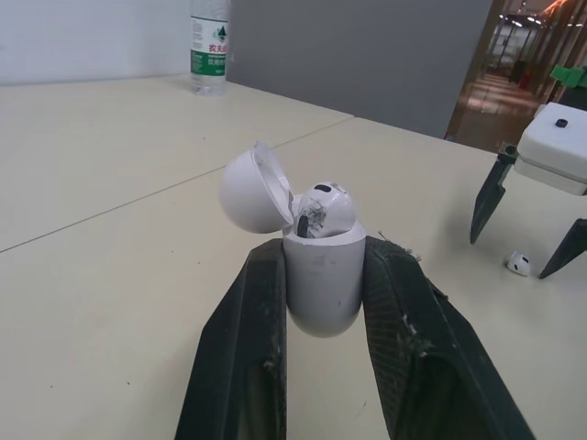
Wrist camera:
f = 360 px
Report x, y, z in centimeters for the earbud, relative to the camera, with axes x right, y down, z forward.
0.7, -0.1, 7.8
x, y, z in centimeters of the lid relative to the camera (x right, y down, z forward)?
-0.9, -0.6, 8.0
